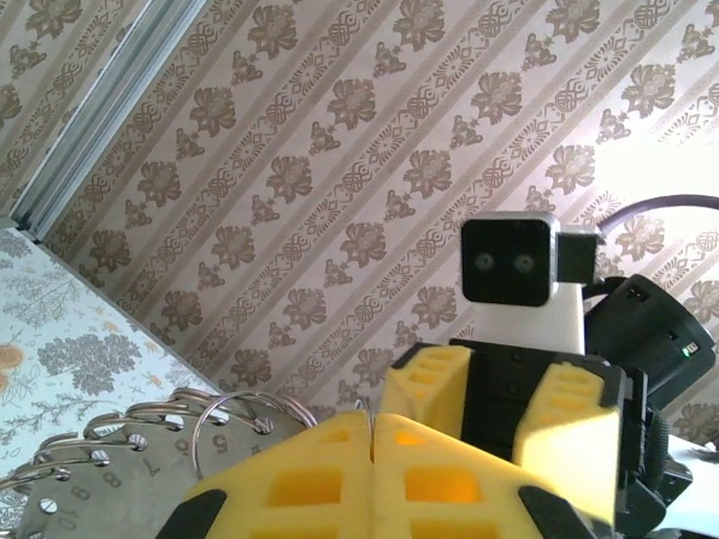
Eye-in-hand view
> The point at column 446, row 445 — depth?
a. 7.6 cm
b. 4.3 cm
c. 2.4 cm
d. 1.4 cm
a. 7.6 cm
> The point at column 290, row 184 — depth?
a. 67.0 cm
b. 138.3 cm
a. 67.0 cm
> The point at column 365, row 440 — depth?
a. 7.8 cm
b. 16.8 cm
a. 7.8 cm
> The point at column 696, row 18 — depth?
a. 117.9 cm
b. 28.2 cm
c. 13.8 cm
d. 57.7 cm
d. 57.7 cm
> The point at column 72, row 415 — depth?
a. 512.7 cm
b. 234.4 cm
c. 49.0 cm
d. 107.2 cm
c. 49.0 cm
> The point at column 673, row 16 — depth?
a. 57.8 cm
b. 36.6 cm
a. 57.8 cm
